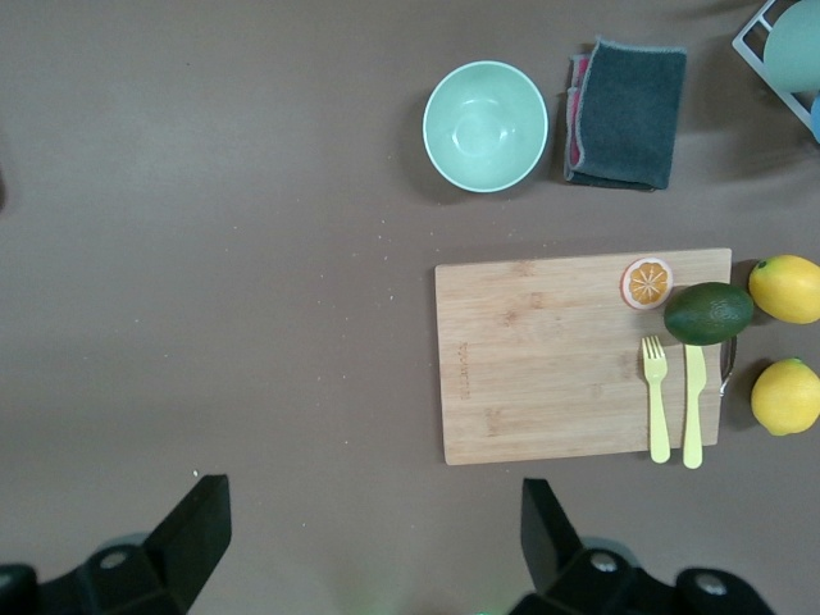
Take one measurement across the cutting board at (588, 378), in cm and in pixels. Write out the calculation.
Physical span ~ 23.6 cm
Opposite edges: (581, 257), (593, 454)
Span in pixels = sqrt((593 - 581)**2 + (454 - 257)**2) = 197 px
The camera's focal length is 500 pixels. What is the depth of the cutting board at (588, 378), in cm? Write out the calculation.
Distance = focal length * physical span / span in pixels = 500 * 23.6 / 197 = 59.9 cm
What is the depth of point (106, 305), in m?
0.55
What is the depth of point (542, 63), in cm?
51.0
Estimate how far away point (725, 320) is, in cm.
49.3
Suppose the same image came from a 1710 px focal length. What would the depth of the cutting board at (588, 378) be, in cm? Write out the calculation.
Distance = focal length * physical span / span in pixels = 1710 * 23.6 / 197 = 204.9 cm
